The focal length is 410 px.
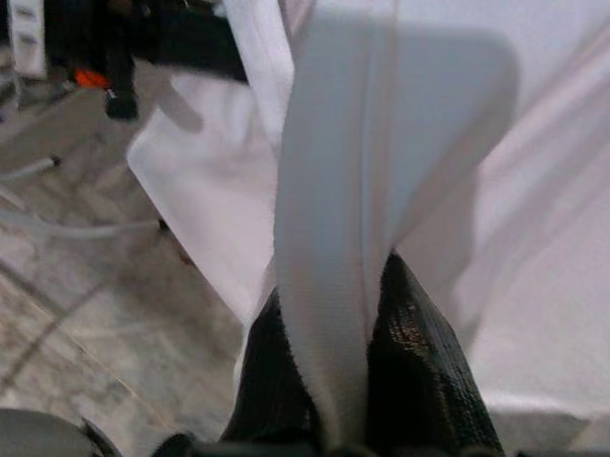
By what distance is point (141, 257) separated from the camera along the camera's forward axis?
97.1cm

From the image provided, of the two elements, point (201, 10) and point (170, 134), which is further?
point (170, 134)

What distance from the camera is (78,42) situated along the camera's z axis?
0.185 m

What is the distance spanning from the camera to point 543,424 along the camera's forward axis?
0.697 m

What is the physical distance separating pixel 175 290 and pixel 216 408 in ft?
0.916

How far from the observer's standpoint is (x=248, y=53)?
171 millimetres

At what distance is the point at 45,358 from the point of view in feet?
2.784

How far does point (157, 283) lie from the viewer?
0.928 metres

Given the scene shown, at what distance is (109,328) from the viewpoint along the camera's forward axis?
0.876 meters

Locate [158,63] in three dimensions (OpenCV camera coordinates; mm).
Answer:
(-69, -78, 191)

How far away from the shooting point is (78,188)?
112.2 centimetres

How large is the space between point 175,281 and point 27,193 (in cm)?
56.0

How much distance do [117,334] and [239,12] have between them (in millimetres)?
855

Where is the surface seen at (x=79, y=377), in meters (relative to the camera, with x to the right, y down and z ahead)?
(-0.456, 0.301, 0.822)

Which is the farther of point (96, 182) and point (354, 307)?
point (96, 182)

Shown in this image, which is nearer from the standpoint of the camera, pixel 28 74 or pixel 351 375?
pixel 351 375

